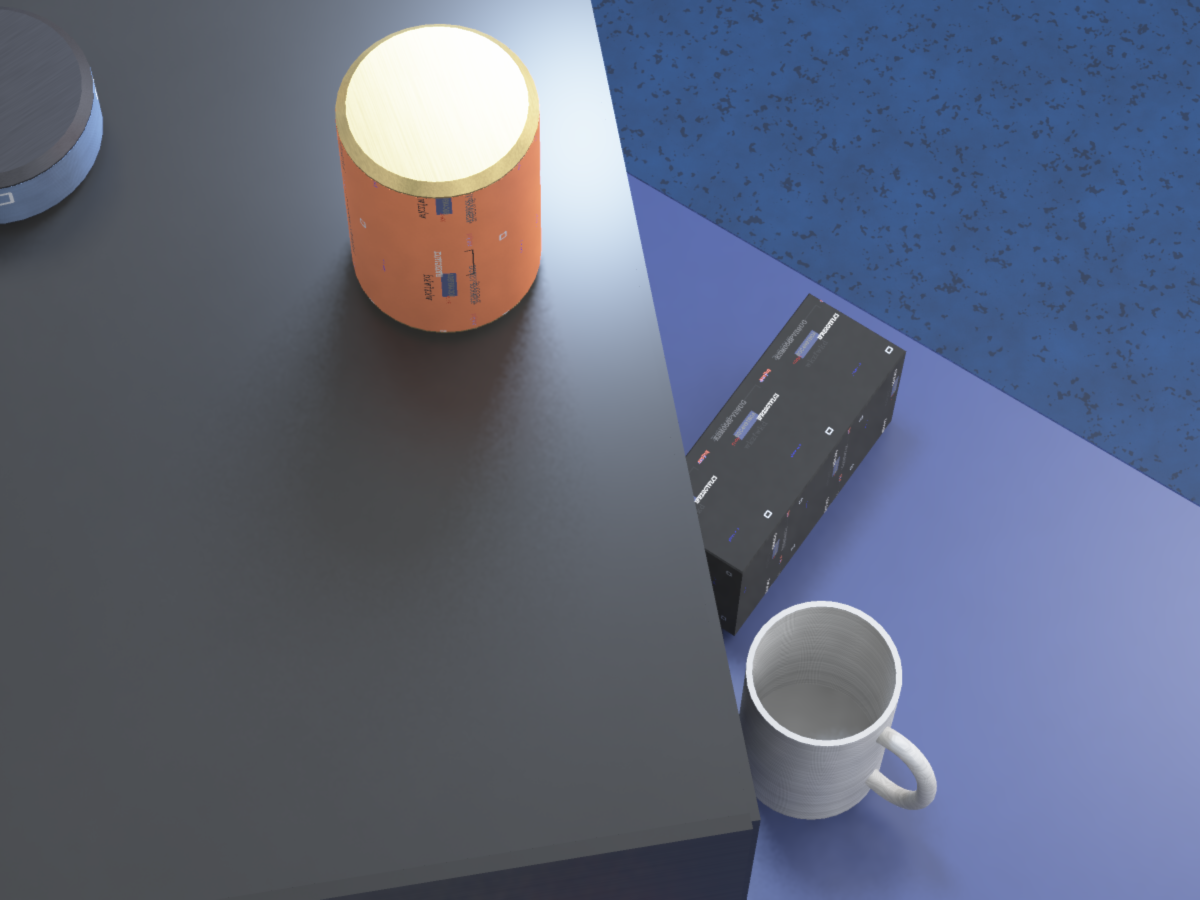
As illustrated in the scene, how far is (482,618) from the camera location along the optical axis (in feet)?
3.74

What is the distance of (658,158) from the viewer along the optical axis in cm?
262.1

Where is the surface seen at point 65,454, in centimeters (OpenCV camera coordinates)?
(-20.3, 0.2, 116.7)

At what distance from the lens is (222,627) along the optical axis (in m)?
1.14

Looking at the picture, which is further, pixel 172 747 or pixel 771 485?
pixel 771 485

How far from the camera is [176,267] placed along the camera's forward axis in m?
1.20

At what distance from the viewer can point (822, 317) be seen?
1.67 metres

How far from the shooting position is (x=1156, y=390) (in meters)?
2.53

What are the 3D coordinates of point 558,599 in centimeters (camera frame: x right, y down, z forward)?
(-1.5, 5.6, 114.2)

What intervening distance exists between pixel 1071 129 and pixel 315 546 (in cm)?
160.4

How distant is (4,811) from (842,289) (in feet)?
5.07

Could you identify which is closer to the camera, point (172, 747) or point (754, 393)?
point (172, 747)

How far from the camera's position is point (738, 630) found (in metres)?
1.68

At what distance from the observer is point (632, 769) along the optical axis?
111.3 cm

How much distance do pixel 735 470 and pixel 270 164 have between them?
1.545ft

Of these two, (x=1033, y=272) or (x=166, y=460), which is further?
(x=1033, y=272)

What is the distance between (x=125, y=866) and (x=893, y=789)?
0.61 metres

